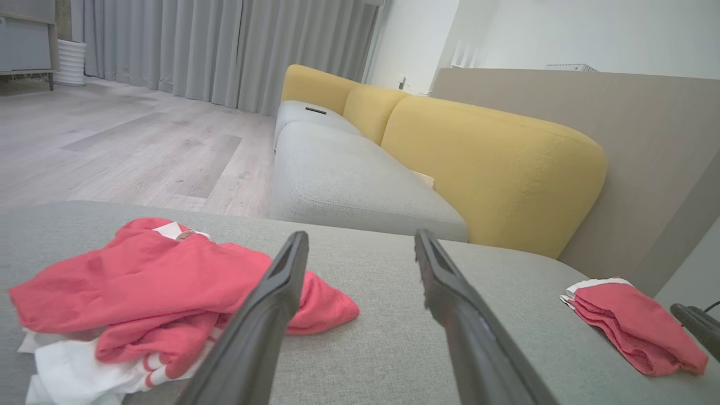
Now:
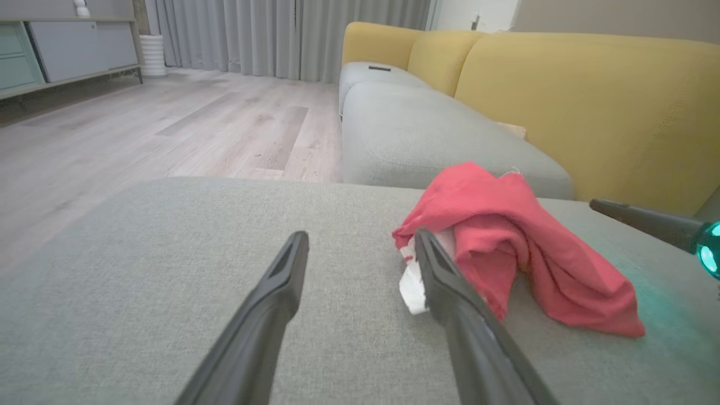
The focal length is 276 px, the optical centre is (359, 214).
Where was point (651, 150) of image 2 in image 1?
[521, 204]
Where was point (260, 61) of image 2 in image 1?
[195, 84]
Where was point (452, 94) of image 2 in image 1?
[379, 142]
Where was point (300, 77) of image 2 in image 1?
[237, 106]
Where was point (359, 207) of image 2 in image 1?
[269, 241]
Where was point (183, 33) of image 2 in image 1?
[110, 44]
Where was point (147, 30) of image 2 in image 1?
[68, 36]
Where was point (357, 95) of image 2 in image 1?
[290, 133]
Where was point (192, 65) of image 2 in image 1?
[117, 78]
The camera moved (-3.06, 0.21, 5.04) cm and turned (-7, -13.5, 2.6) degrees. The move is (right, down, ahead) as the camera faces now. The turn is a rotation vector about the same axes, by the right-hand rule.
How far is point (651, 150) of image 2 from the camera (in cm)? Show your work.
Same point in image 1: (521, 204)
Lens distortion: too large to triangulate
Depth by eye ≈ 57.5 cm
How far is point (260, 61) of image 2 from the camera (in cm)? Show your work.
Same point in image 1: (195, 84)
Lens distortion: small
Corrected for the turn = (195, 84) rotated by (7, 13.5, -2.6) degrees = (260, 63)
Parallax in y = 63 - 61 = 2 px, too small to triangulate
Depth by eye ≈ 322.5 cm
